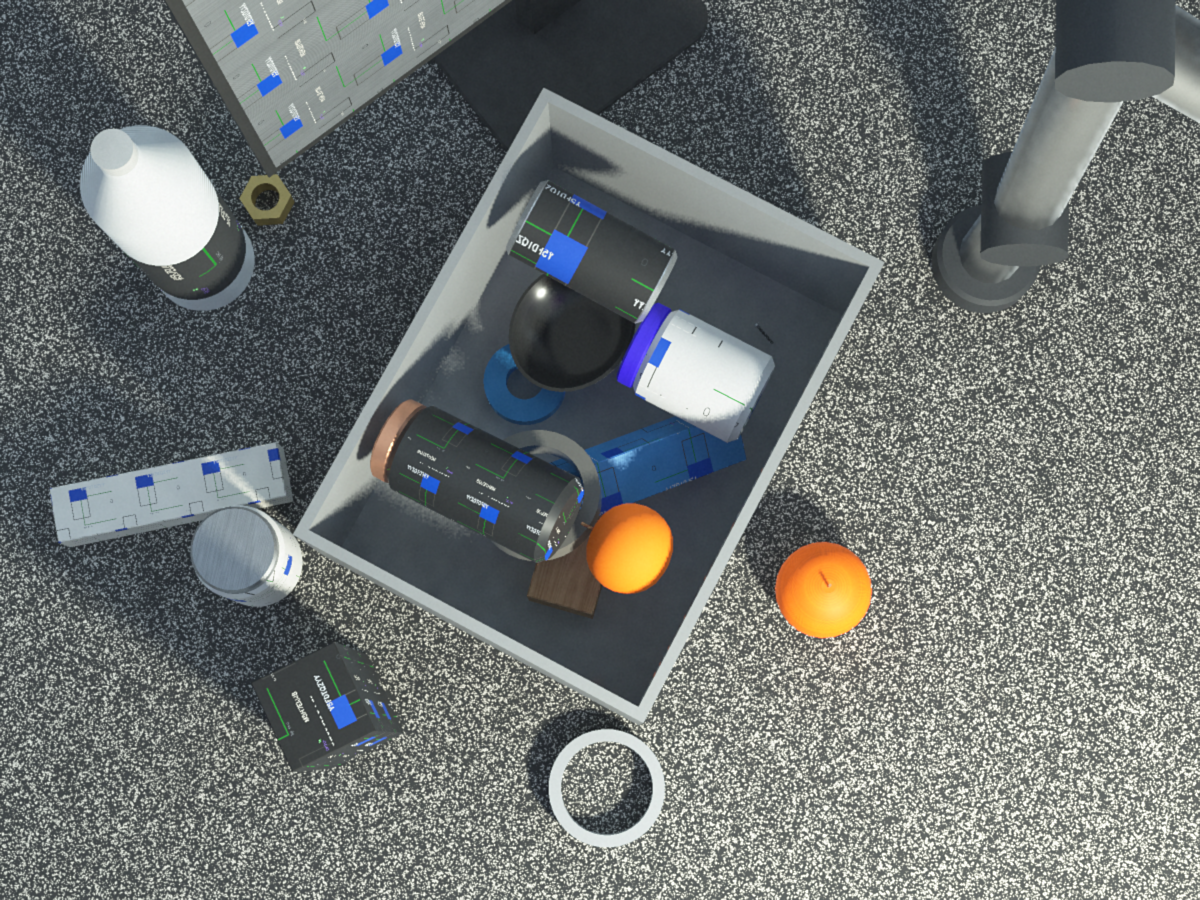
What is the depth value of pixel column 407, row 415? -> 1.44 m
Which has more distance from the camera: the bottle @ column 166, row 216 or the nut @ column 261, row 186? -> the nut
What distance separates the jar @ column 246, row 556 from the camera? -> 1.48 m
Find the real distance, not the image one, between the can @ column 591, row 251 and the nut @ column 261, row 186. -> 0.35 m
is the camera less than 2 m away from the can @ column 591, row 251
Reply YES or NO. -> YES
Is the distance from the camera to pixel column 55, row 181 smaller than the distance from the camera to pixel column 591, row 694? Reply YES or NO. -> NO
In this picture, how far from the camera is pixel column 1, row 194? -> 1.64 m
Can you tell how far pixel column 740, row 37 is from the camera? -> 1.67 m
